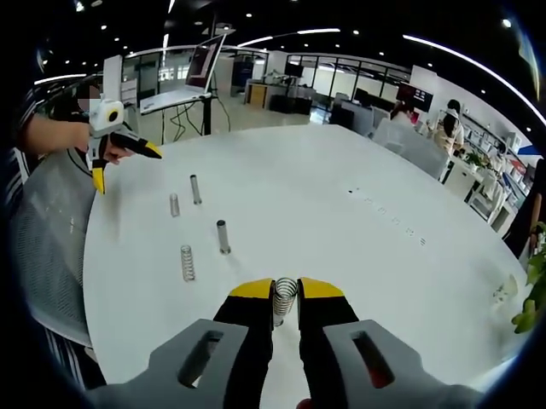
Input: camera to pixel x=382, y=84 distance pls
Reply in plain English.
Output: That's 3.883 metres.
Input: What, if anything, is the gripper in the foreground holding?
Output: A metal spring
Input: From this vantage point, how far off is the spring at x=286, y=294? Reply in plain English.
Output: Somewhere near 0.110 metres.
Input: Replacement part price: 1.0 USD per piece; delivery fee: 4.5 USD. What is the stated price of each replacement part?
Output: 1.0 USD
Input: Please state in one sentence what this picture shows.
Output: The picture shows a wide-angle view of a gripper working with springs at a white table in an office-like room.
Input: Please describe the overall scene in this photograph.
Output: A gripper with yellow-tipped fingers is positioned over a large white table on which springs and slim metal posts are placed. At the left, a person's arm is beside a second device with yellow-tipped fingers. The background is an office-like room with a laptop on a stand, desks, glass partitions and bright ceiling lights.
